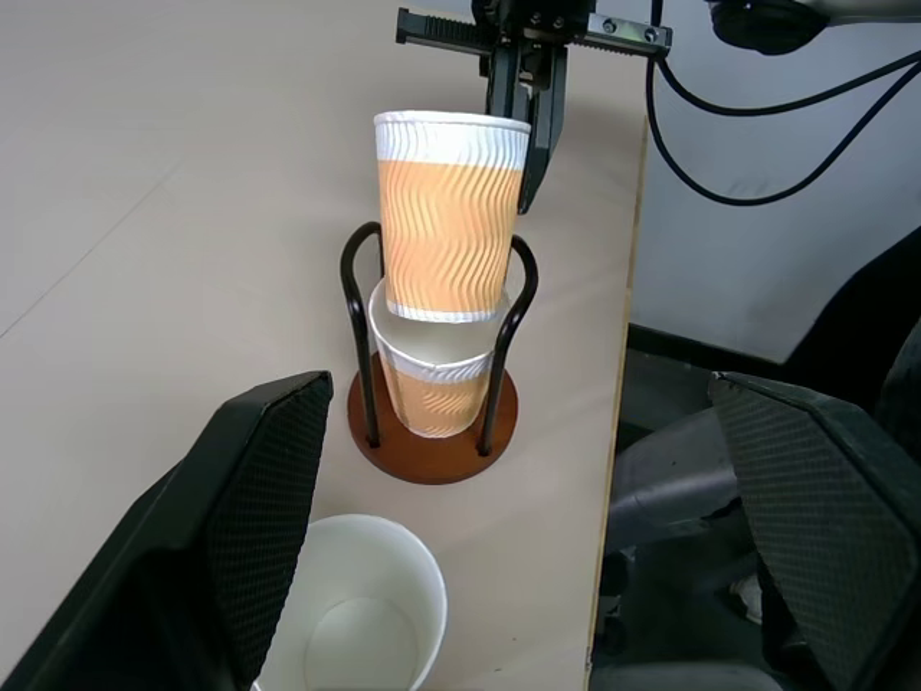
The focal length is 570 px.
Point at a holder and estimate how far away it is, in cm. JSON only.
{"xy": [413, 459], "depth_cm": 32.4}
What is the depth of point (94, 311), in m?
0.383
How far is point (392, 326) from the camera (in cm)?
26.5
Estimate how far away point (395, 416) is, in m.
0.338
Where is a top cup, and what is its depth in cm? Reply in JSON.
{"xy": [452, 166], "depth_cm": 20.8}
